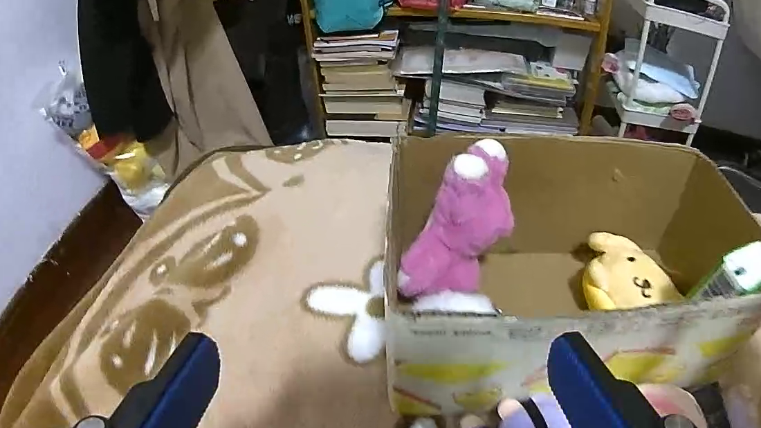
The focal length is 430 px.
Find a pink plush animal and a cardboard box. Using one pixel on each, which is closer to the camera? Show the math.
Pink plush animal: pixel (472, 214), depth: about 24.6 cm
Cardboard box: pixel (661, 195), depth: about 29.1 cm
Compare the depths: 24.6 < 29.1
Closer: pink plush animal
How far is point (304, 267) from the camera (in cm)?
34.3
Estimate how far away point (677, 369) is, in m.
0.21
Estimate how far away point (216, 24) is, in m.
0.83
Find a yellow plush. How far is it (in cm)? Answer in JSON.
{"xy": [622, 277], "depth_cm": 26.1}
